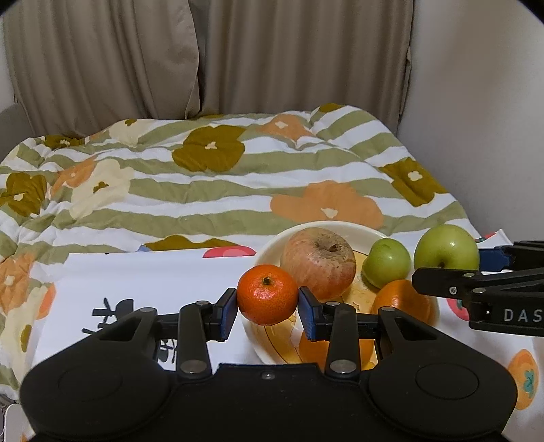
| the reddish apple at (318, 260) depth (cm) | 21 |
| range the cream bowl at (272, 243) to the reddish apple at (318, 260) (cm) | 7 |
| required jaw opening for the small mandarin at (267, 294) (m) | 0.03 |
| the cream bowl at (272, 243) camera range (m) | 0.27 |
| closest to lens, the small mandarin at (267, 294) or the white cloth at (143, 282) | small mandarin |
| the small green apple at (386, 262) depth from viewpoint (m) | 0.24 |
